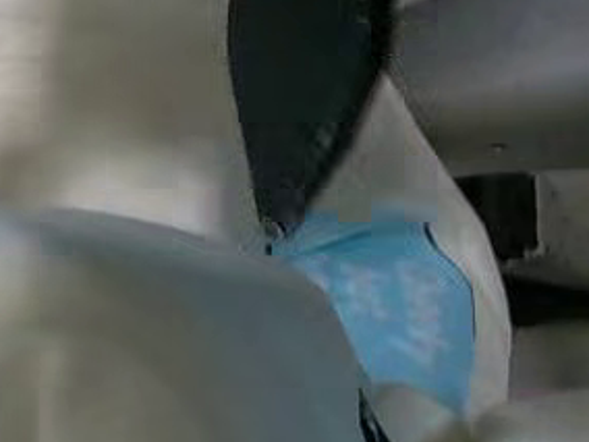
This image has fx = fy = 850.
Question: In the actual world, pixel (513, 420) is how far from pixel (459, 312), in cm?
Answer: 16.3 centimeters

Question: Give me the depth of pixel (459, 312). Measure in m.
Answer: 0.266 meters

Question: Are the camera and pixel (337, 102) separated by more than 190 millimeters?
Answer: nope

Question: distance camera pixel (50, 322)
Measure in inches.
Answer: 2.6 inches

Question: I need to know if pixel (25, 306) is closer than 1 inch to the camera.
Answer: nope

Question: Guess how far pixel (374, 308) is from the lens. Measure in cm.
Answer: 24.6 centimeters

